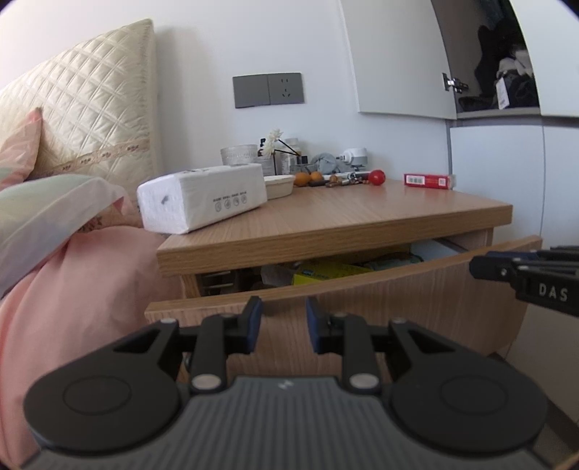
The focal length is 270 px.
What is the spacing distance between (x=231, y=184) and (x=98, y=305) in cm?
19.5

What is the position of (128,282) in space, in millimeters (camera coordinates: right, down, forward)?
(-197, 52, 287)

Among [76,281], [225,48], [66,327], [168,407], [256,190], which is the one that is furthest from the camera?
[225,48]

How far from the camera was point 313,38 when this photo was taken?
0.555m

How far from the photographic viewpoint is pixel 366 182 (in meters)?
0.482

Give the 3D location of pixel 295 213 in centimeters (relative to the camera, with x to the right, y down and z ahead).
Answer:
(0.9, -2.9, 28.4)

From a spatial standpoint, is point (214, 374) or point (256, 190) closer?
point (214, 374)

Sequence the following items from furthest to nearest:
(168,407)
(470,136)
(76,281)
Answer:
(470,136) → (76,281) → (168,407)

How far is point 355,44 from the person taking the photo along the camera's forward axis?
554mm

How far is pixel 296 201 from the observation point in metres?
0.350

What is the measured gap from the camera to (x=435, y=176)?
1.240 feet

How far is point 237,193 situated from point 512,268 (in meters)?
0.272

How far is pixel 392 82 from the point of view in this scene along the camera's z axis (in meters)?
0.599

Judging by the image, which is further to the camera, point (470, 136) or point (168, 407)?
point (470, 136)

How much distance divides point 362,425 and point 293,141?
0.603 meters

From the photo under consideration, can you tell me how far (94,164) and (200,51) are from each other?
37.5cm

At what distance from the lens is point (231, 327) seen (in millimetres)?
102

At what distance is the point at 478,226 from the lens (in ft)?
0.794

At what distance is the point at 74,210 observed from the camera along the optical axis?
0.258 m

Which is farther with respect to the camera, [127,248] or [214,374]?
[127,248]

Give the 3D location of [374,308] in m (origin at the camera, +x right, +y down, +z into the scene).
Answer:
(0.057, 0.045, 0.166)

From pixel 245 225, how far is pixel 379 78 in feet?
1.999
